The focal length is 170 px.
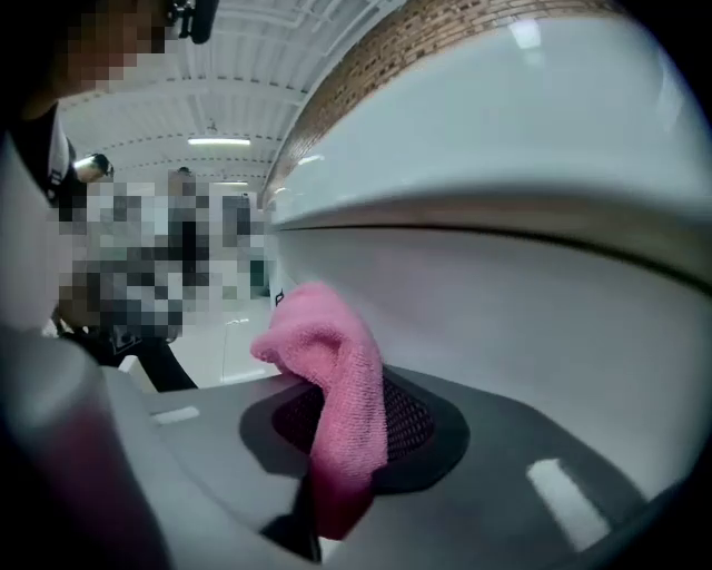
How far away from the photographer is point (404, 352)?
0.301 feet

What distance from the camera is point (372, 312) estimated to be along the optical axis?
11.4 centimetres

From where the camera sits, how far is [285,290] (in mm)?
382

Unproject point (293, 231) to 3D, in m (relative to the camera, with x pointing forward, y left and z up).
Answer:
(0.275, 0.113, 0.091)

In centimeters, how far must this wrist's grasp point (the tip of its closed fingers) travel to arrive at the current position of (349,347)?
4.4

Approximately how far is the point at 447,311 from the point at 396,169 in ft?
0.20

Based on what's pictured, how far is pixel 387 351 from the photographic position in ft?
0.34

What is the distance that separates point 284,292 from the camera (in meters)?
0.40

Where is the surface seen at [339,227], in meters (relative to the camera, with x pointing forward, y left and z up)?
(0.140, 0.016, 0.048)

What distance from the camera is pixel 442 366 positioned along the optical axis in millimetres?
72

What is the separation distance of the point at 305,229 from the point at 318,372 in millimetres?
196

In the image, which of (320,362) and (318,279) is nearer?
(320,362)

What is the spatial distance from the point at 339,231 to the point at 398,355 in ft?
0.35

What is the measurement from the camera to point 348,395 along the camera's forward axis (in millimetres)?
62

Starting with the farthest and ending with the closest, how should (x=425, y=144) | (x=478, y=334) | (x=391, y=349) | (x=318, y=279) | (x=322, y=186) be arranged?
(x=318, y=279), (x=391, y=349), (x=322, y=186), (x=478, y=334), (x=425, y=144)

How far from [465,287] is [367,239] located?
69 mm

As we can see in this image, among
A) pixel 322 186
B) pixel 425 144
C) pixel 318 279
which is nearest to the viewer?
pixel 425 144

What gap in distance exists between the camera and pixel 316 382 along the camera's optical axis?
0.214ft

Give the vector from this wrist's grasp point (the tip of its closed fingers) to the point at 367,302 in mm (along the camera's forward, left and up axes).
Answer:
(11, -14, 39)

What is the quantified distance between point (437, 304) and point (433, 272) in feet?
0.05

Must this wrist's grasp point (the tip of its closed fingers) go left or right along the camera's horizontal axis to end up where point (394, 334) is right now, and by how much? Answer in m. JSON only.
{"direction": "right", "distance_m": 0.029}

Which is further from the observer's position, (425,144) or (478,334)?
(478,334)

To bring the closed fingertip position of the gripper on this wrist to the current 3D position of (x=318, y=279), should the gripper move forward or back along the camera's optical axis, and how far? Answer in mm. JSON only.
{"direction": "forward", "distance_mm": 85}

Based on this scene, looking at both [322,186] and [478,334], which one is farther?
[322,186]

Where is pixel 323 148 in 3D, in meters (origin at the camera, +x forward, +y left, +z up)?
(0.076, 0.019, 0.073)

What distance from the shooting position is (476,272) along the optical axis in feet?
0.19

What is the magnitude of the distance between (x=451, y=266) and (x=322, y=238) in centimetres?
13.8
